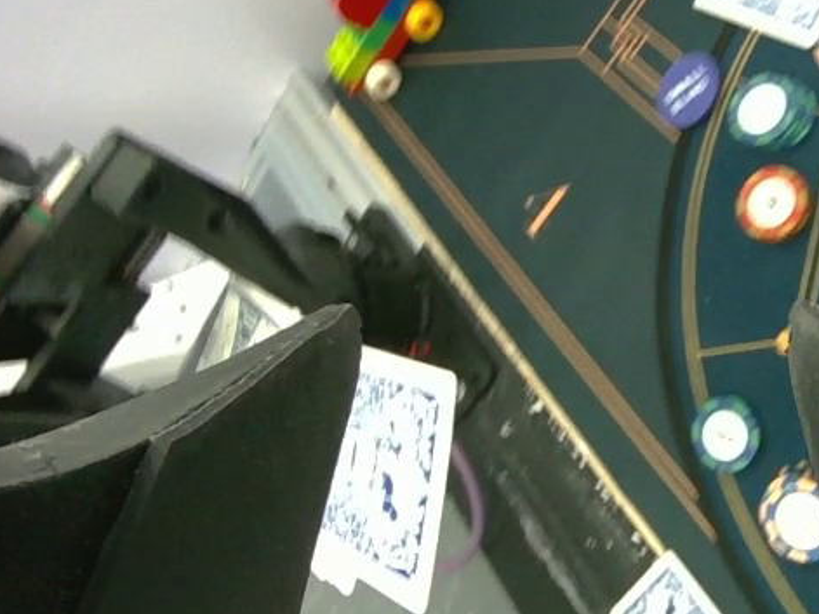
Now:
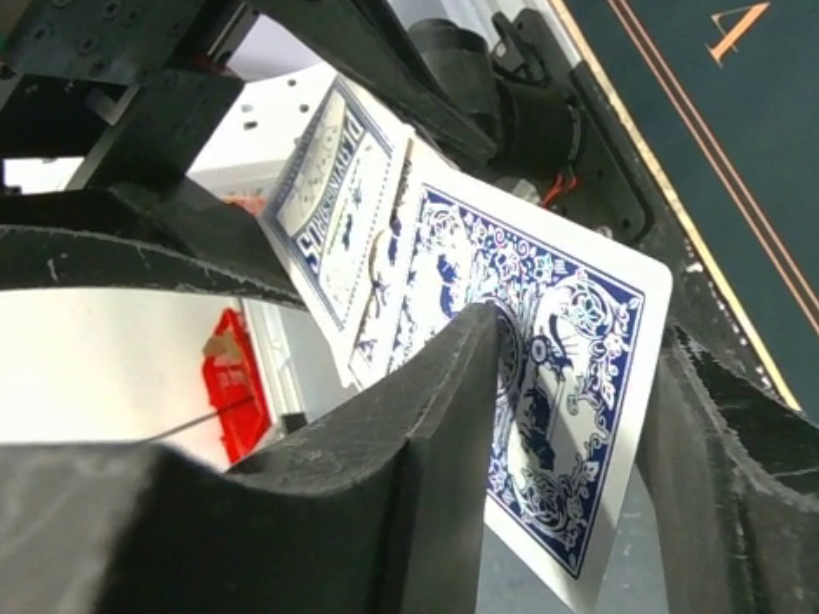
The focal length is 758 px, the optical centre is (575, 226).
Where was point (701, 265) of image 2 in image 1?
[540, 404]
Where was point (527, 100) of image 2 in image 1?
[379, 281]
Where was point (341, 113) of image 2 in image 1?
[237, 308]
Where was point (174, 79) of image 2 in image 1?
[105, 294]
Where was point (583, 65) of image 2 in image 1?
[426, 247]
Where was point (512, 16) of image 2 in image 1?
[361, 211]
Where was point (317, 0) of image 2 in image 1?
[222, 230]
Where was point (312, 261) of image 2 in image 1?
hidden
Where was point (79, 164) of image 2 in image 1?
[25, 367]
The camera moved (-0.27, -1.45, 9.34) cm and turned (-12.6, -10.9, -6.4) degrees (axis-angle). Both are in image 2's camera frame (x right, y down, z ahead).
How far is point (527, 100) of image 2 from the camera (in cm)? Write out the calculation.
Same point in image 1: (379, 281)
Lens distortion: small
Without the rotation = (379, 281) rotated by (12.6, 10.9, 6.4) degrees = (531, 100)
Parallax in x = 531 - 527 = 4 px, too small to triangulate
Depth by eye ≈ 47.4 cm
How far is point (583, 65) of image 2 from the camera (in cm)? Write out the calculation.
Same point in image 1: (426, 247)
Lens distortion: small
Without the rotation = (426, 247) rotated by (12.6, 10.9, 6.4) degrees = (579, 71)
Parallax in y = 71 - 65 = 6 px, too small to triangulate
Depth by eye ≈ 52.0 cm
